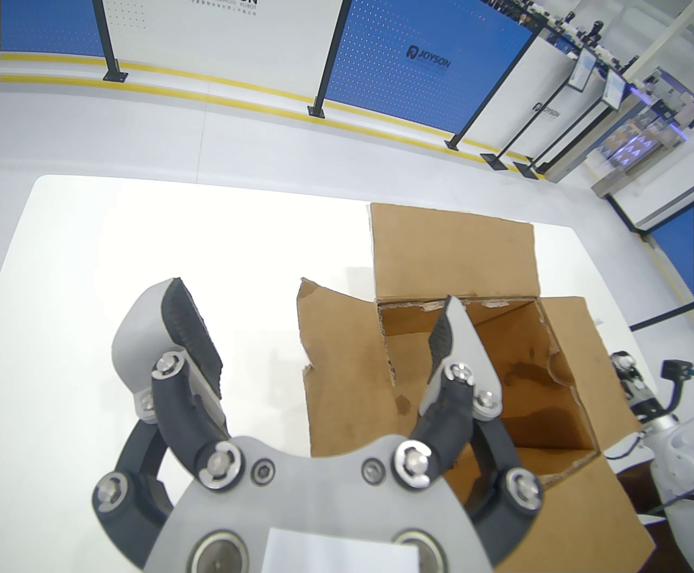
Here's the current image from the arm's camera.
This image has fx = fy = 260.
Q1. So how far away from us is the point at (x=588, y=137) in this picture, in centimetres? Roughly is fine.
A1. The point at (x=588, y=137) sits about 268 cm away.

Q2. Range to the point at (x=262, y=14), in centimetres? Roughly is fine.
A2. 156 cm or so.

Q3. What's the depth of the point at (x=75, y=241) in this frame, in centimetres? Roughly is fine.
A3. Maybe 37 cm.

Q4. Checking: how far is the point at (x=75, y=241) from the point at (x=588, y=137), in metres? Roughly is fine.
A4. Looks like 4.37 m.

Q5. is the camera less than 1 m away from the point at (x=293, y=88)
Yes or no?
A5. No.

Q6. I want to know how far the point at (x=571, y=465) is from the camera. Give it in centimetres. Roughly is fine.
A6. Roughly 29 cm.

